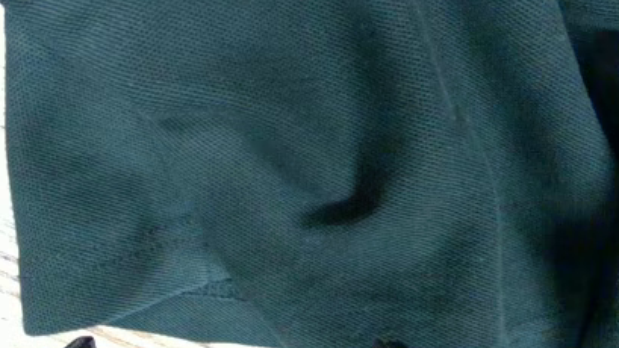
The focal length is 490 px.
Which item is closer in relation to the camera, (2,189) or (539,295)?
(2,189)

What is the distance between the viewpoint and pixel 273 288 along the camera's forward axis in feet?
0.405

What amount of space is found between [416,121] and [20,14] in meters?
0.088

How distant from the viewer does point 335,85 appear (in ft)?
0.377

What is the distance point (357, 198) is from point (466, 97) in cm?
3.5

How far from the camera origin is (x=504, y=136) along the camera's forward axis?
0.411ft

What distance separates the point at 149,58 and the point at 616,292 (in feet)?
0.407

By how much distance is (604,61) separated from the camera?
0.125 metres

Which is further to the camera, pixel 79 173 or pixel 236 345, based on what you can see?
pixel 236 345

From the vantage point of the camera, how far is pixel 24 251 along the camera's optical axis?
115 mm

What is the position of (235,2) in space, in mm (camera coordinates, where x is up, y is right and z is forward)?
(38, -17, 108)

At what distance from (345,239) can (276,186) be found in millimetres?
21

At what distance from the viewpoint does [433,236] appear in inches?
4.71

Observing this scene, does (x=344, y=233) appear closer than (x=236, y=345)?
Yes

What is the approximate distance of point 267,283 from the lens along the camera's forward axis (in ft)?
0.405

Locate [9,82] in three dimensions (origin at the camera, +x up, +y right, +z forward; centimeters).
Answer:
(2.2, -7.2, 11.0)

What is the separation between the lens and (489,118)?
0.405ft

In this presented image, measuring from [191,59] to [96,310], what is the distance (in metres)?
0.070

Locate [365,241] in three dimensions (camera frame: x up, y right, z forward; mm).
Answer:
(-16, 13, 119)

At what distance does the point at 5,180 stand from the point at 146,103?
0.152ft

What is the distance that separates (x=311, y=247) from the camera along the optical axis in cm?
12.1
